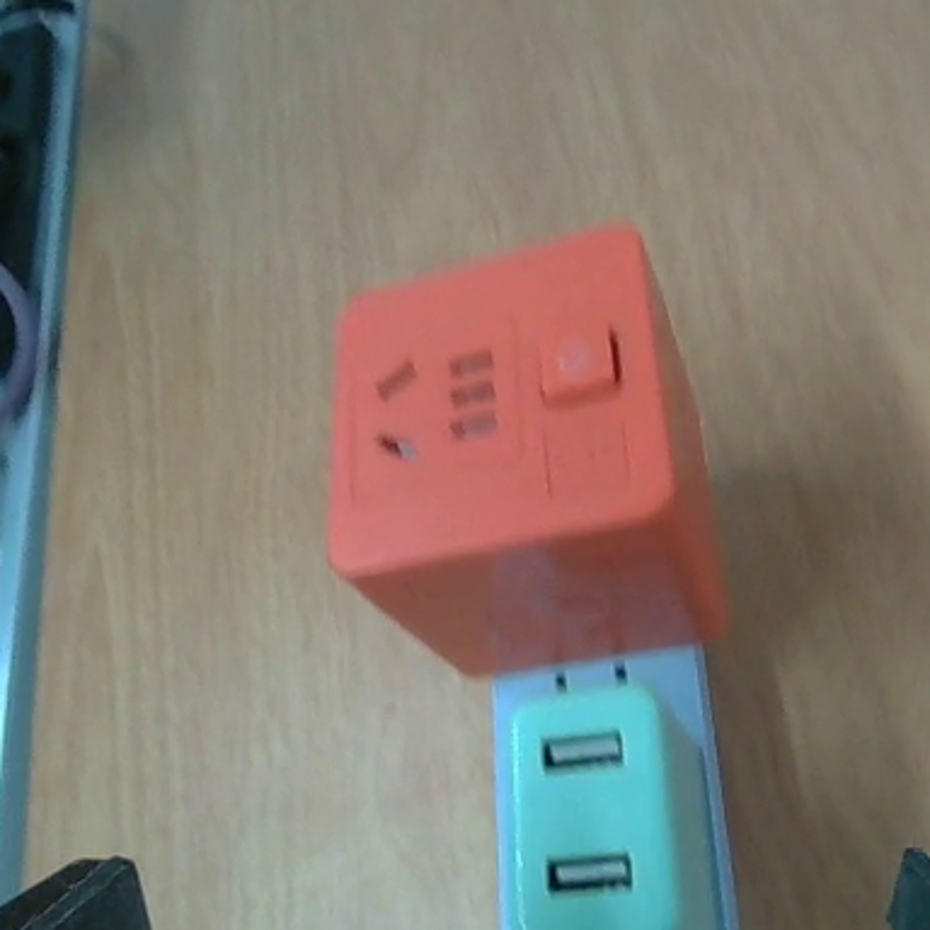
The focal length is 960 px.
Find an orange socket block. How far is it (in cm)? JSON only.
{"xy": [524, 509], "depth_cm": 14.9}
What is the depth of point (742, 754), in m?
0.21
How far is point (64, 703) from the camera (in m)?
0.28
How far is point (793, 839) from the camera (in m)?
0.20
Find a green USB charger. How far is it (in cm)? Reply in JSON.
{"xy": [609, 858], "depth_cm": 13.7}
